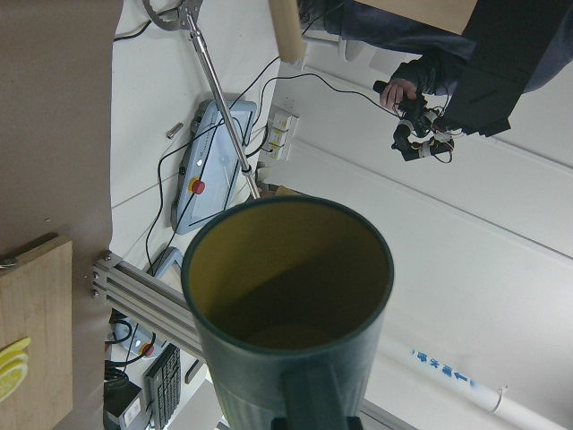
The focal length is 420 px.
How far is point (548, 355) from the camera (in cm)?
237.6
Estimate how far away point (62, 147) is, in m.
0.42
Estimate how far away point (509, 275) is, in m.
2.30
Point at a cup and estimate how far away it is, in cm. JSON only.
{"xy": [287, 277], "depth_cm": 20.1}
